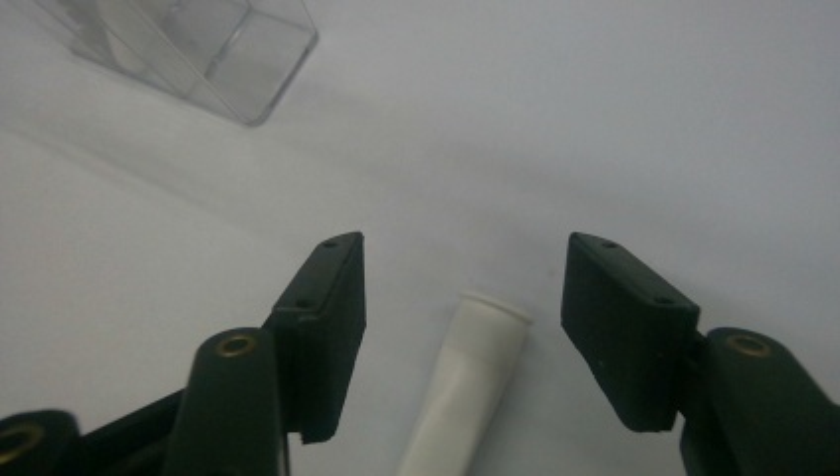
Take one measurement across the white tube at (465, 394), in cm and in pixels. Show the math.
True span ≈ 2.3 cm
Edges: (430, 381), (497, 406)
Span in the image = sqrt((497 - 430)^2 + (406 - 381)^2) = 72 px
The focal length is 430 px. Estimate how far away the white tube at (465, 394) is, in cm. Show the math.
Depth = focal length * true span / span in the image = 430 * 2.3 / 72 = 13.7 cm
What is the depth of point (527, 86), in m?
0.185
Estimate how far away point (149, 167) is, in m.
0.196
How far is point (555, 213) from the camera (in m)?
0.166
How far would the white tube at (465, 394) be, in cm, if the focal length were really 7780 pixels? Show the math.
Depth = focal length * true span / span in the image = 7780 * 2.3 / 72 = 248.5 cm
